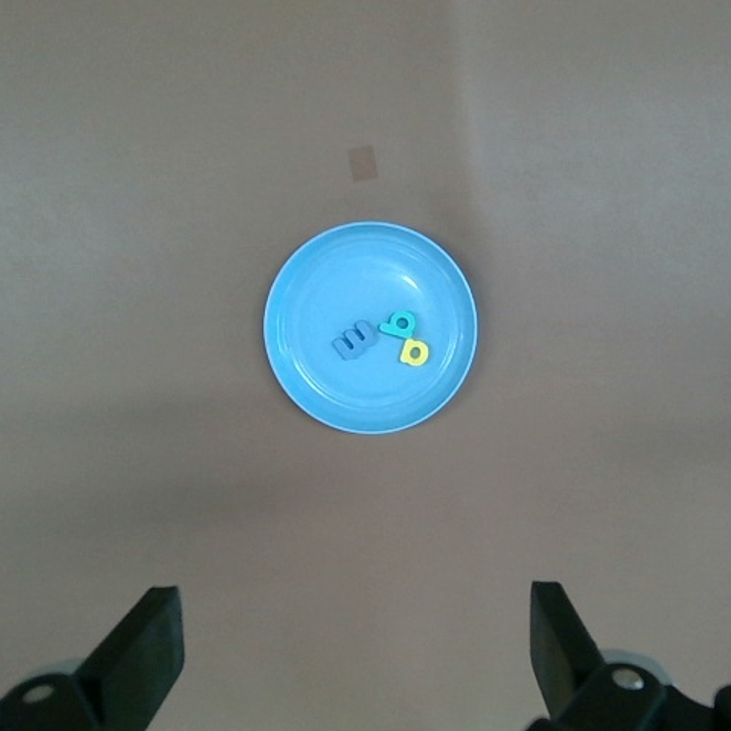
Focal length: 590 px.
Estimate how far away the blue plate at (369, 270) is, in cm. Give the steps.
Actual size ≈ 19.8 cm
Edges: (264, 328), (475, 328)
Size in pixels = 475 − 264 = 211 px
Depth = focal length × actual size / size in pixels = 590 × 19.8 / 211 = 55.4 cm
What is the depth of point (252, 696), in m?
0.633
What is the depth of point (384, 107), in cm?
54.0
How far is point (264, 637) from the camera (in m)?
0.623
